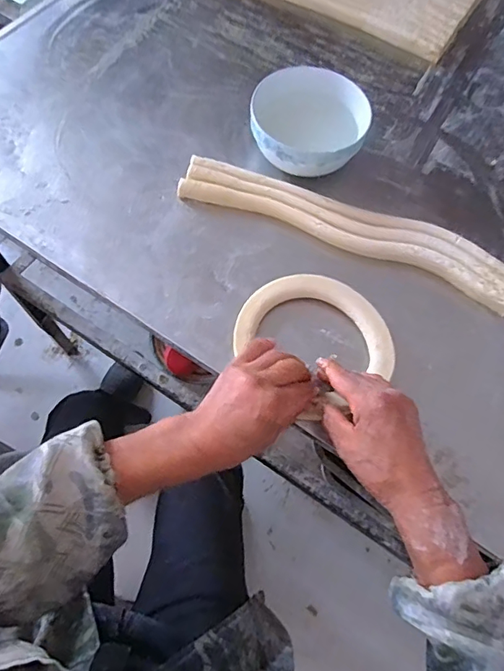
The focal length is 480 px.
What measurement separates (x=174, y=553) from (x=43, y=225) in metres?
0.46

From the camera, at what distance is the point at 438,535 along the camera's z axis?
1.217 feet

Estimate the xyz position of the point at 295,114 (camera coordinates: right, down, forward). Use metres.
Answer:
(0.056, -0.283, 0.602)

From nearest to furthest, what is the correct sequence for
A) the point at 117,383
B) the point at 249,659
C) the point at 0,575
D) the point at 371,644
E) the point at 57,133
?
the point at 0,575 < the point at 249,659 < the point at 57,133 < the point at 371,644 < the point at 117,383

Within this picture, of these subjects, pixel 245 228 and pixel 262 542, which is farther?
pixel 262 542

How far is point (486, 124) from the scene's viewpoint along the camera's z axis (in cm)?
70.4

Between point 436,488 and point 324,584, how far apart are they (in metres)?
0.90

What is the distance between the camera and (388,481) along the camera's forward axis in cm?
39.2

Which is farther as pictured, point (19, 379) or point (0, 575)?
point (19, 379)

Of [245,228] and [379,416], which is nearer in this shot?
[379,416]

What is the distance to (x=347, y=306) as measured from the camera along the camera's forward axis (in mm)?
539

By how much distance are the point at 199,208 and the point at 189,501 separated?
41.2cm

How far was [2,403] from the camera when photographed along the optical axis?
1.37m

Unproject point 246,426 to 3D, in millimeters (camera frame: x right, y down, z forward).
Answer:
(-5, 78, 422)

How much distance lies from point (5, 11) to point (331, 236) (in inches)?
33.53

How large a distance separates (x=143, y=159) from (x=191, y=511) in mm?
495

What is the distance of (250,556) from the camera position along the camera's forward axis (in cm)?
120.3

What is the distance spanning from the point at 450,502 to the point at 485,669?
107mm

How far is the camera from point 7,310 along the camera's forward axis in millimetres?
1506

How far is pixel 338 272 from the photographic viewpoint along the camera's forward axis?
57.8 cm

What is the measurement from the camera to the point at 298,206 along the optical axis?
59.7 centimetres

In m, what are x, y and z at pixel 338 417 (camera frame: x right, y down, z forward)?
(0.079, 0.074, 0.442)

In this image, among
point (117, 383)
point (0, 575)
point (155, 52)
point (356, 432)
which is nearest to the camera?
point (0, 575)
